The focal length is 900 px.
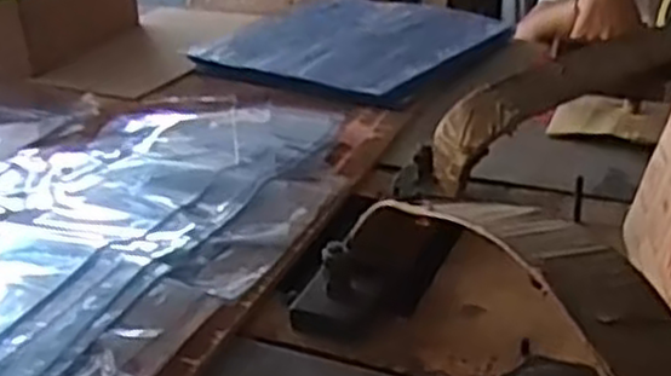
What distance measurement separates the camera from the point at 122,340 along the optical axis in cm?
56.4

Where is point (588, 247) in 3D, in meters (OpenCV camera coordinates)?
(0.122, 0.029, 0.437)

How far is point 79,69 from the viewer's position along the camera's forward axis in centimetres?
110.9

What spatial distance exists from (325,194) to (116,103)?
35.4 centimetres

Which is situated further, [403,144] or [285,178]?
[403,144]

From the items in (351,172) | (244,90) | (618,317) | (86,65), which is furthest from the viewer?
(86,65)

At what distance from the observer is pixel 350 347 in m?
0.60

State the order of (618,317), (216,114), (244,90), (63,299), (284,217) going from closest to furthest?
(618,317)
(63,299)
(284,217)
(216,114)
(244,90)

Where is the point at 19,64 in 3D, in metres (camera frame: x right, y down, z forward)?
(-0.384, -0.151, 1.078)

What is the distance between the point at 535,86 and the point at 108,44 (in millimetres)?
641

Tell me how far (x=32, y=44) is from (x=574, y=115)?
633 millimetres

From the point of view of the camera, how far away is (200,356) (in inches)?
22.56

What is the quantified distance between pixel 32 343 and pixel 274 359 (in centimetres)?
15.6

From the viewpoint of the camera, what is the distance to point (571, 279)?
408 millimetres

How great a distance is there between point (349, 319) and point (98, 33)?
2.265 ft

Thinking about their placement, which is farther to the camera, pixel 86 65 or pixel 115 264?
pixel 86 65

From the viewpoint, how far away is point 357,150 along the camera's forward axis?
2.812 feet

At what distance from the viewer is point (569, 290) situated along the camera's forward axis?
1.320ft

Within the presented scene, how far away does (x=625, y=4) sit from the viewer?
1.01 metres

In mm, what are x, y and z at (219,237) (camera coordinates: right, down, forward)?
(-92, 39, 705)

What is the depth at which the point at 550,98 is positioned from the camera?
709 mm

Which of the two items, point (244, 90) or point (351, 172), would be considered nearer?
point (351, 172)

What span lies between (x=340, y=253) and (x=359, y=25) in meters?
0.62
